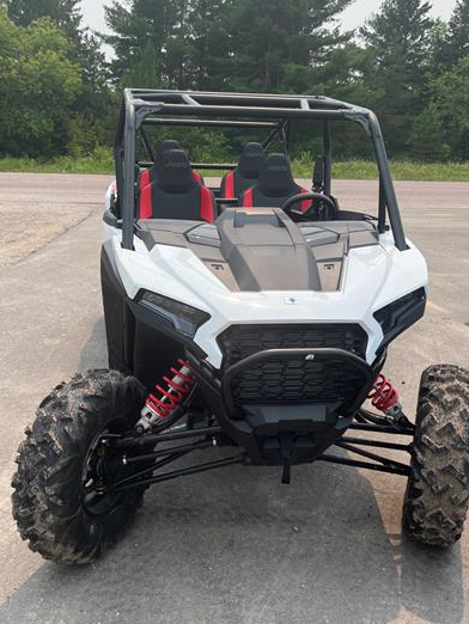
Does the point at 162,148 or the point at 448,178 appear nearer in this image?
the point at 162,148

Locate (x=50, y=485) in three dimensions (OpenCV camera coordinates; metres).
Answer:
(-0.65, 0.62, 2.19)

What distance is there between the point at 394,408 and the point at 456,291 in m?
4.59

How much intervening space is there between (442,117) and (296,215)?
138ft

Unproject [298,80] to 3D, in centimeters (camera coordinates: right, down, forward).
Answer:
(330, -1196, 3229)

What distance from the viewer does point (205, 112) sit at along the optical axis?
3.11 m

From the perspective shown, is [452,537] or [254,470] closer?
[452,537]

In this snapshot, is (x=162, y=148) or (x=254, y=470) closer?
(x=254, y=470)

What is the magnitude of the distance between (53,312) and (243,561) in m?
3.68

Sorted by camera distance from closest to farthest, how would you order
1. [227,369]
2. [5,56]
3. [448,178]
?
[227,369]
[448,178]
[5,56]

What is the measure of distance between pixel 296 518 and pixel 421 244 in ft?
25.3

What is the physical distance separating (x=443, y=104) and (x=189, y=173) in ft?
140

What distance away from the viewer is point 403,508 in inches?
104

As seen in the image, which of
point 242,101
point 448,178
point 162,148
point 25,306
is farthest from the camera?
point 448,178

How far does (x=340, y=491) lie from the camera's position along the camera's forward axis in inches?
121

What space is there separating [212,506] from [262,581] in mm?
534

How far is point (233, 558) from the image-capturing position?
256 cm

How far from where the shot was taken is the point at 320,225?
3273mm

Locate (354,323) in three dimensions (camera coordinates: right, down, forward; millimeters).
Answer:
(443, 42, 2307)

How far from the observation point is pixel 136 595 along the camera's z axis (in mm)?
2336

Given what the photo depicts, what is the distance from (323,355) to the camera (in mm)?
2181

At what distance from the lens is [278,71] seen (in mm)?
33363

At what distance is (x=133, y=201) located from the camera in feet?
9.53
